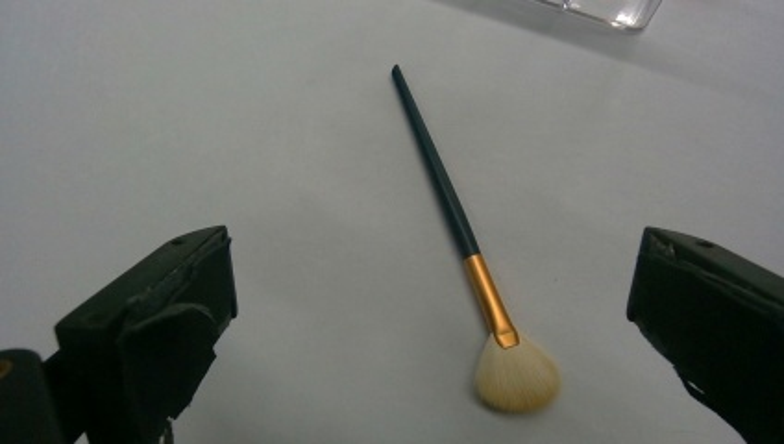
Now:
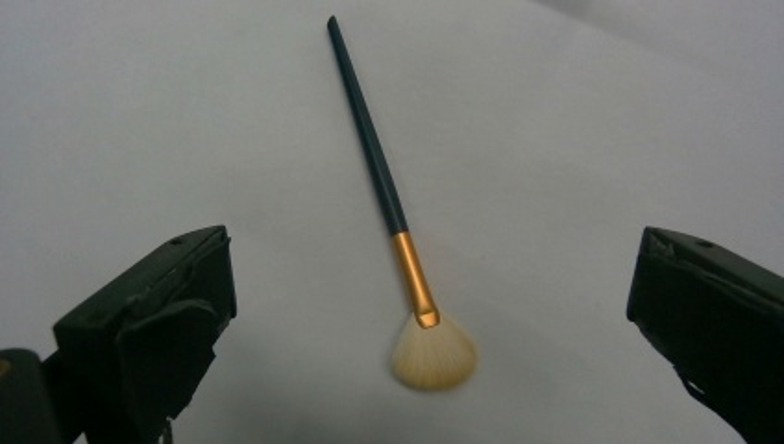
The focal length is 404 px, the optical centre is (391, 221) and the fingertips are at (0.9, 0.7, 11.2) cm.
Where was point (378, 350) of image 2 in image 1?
[458, 372]
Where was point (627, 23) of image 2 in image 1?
[671, 61]
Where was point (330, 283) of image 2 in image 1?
[405, 305]
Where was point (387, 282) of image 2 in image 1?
[462, 303]
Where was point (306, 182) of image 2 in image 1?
[376, 209]
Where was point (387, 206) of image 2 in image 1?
[458, 230]
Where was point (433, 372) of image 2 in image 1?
[518, 392]
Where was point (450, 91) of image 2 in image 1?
[509, 126]
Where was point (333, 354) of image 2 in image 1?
[412, 375]
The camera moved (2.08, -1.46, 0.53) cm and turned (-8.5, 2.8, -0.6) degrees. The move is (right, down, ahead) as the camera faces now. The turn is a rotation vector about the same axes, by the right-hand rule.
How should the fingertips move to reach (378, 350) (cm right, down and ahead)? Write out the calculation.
Same point in image 1: (458, 372)
Lens distortion: small
Without the rotation = (458, 372) rotated by (8.5, -2.8, 0.6) degrees = (434, 307)
Disparity in x = 434 - 378 = 56 px
Pixels from centre = 434 - 391 = 43 px
Depth = (focal length * move right - pixels from centre * move ahead) / disparity = (404 * 2.08 - 43 * 0.53) / 56 = (840.32 - 22.79) / 56 = 817.53 / 56 = 14.6 cm
Right of the camera = (x - centre x) * depth / focal length = (378 - 391) * 14.6 / 404 = -0.5 cm
Down from the camera = (y - centre y) * depth / focal length = (350 - 221) * 14.6 / 404 = 4.7 cm
From the fingertips = (right, down, depth) - fingertips = (-0.5, 4.7, 14.6) - (0.9, 0.7, 11.2) = (-1.4, 4.0, 3.4) cm
Between the fingers? no
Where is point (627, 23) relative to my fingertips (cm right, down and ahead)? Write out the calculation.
Same point in image 1: (671, 61)
Lens distortion: small
Without the rotation = (671, 61) rotated by (8.5, -2.8, 0.6) degrees = (663, -3)
Disparity in x = 663 - 627 = 36 px
Pixels from centre = 663 - 391 = 272 px
Depth = (focal length * move right - pixels from centre * move ahead) / disparity = (404 * 2.08 - 272 * 0.53) / 36 = (840.32 - 144.16) / 36 = 696.16 / 36 = 19.3 cm
Right of the camera ~ 11.4 cm
Down from the camera ~ -9.6 cm
From the fingertips = (right, down, depth) - fingertips = (11.4, -9.6, 19.3) - (0.9, 0.7, 11.2) = (10.5, -10.3, 8.1) cm
Between the fingers? no
